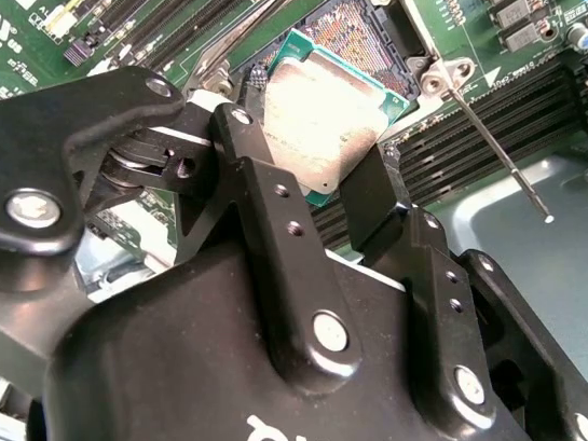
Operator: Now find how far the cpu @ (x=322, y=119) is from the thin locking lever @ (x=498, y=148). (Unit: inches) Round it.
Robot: 2
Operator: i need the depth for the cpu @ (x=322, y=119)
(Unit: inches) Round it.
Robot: 6
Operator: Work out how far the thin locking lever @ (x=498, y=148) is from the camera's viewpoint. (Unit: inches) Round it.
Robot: 6
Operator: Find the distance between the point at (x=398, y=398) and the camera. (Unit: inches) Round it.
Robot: 3
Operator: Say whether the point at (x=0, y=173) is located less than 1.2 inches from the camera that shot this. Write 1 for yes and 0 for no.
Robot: 0
